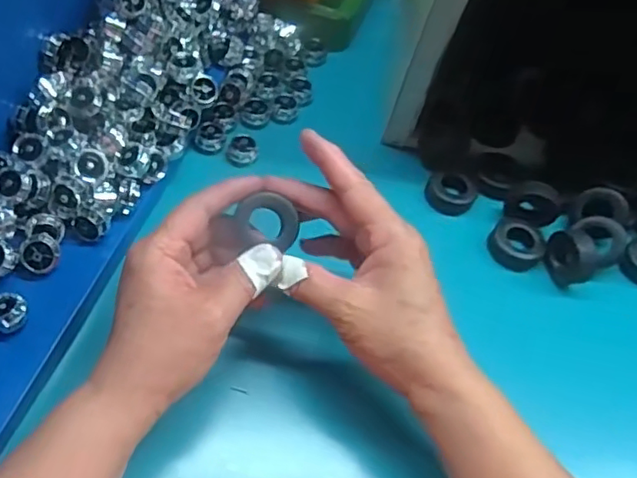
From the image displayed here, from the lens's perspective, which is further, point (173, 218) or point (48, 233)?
point (48, 233)

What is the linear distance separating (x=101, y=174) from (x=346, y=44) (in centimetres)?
28.7

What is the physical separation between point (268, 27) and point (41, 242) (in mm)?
298

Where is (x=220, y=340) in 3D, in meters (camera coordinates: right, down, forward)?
(-0.050, 0.052, 0.302)

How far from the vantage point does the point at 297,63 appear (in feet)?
1.77

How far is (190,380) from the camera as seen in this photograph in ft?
0.98

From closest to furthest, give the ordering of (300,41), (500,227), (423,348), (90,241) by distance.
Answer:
(423,348)
(90,241)
(500,227)
(300,41)

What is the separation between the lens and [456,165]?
51.1 centimetres

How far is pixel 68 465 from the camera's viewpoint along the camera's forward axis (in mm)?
269

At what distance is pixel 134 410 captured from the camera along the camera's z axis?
0.938ft

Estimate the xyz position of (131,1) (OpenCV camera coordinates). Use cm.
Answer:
(-14.0, -17.8, 43.0)

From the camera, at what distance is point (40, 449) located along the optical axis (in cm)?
27.1

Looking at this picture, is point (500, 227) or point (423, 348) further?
point (500, 227)

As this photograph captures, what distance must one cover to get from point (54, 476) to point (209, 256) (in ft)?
0.48

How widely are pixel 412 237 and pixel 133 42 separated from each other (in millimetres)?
259

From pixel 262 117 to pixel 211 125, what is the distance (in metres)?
0.05

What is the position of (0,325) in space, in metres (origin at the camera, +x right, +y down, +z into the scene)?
(-0.187, 0.051, 0.329)

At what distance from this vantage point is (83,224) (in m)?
0.38

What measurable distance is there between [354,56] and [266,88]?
0.335 feet

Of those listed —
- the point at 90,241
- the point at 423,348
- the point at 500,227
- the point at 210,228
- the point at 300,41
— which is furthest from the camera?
the point at 300,41

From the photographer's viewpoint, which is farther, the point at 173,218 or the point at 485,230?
the point at 485,230

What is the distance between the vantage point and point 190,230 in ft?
1.05

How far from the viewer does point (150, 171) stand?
412 mm
